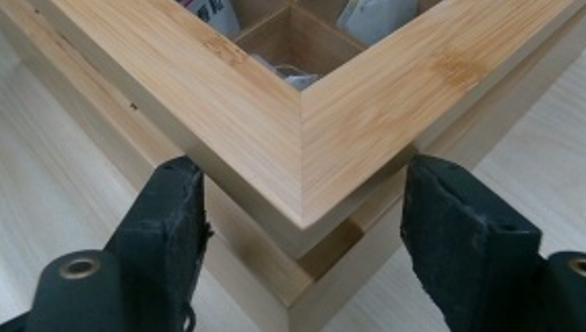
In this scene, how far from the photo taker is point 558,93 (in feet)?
0.793

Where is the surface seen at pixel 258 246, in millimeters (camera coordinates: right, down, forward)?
(-8, 18, 98)

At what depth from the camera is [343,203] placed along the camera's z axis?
0.082 meters

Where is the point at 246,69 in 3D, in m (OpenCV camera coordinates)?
(-0.010, -0.021, 0.095)

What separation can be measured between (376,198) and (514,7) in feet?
0.222

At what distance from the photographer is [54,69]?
16.2cm

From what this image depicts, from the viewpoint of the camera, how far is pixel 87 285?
0.061 m

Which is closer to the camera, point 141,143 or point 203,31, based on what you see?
point 203,31

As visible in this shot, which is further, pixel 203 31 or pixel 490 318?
pixel 203 31

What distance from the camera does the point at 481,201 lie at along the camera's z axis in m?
0.079

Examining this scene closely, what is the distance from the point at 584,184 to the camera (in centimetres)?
21.3

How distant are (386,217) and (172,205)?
0.057m

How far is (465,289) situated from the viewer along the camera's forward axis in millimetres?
77

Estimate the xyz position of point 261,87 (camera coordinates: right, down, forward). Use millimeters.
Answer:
(-7, -16, 92)

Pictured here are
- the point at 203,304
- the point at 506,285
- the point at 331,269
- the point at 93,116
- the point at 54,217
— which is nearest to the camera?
the point at 506,285

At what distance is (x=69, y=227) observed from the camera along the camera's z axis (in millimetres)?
200

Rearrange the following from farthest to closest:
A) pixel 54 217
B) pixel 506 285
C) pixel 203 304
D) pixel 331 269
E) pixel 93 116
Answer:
pixel 54 217 → pixel 203 304 → pixel 93 116 → pixel 331 269 → pixel 506 285

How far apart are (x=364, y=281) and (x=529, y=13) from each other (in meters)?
0.108

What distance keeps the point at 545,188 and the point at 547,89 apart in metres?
0.062

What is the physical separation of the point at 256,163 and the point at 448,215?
0.116 ft

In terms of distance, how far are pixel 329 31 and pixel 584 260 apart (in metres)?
0.115

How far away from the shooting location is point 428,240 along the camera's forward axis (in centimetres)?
8.9

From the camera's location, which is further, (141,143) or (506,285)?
(141,143)
